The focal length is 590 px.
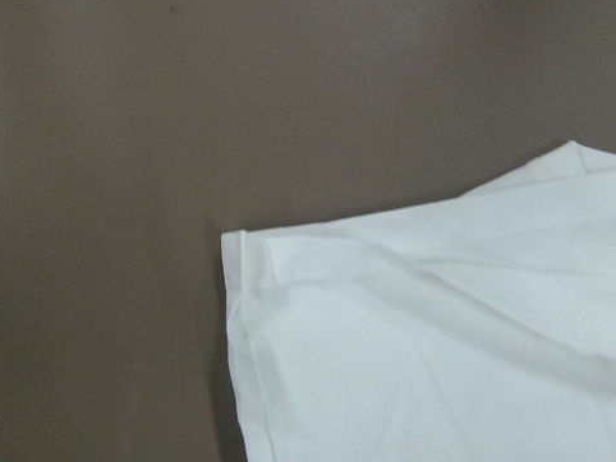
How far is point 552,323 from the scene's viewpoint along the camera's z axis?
0.270m

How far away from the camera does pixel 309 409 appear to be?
25.2 centimetres

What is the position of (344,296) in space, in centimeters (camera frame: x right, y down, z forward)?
(1.6, 2.9, 26.3)

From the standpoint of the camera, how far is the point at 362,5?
30.8 cm

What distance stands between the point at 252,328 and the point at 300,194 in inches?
2.60

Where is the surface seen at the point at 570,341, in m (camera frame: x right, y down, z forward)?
(0.119, 0.050, 0.268)

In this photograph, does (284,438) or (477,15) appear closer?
(284,438)

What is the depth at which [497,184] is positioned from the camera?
28.7 cm

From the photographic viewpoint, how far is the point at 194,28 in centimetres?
29.9

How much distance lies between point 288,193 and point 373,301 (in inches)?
2.53

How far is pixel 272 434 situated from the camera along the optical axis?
25.0cm

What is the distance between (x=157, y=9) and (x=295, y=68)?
3.02 inches

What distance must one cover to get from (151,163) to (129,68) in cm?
5.2

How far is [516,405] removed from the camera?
0.258 meters

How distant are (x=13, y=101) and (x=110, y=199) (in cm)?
6.9

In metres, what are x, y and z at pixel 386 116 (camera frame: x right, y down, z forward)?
(0.039, -0.057, 0.292)

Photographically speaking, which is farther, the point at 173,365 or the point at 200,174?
the point at 200,174

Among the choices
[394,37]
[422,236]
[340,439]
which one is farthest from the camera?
[394,37]

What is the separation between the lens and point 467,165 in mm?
288

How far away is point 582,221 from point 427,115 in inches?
3.57

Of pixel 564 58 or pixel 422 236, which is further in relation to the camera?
pixel 564 58

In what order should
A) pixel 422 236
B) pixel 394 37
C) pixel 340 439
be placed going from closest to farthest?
pixel 340 439
pixel 422 236
pixel 394 37

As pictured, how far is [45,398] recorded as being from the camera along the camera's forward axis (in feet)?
0.823
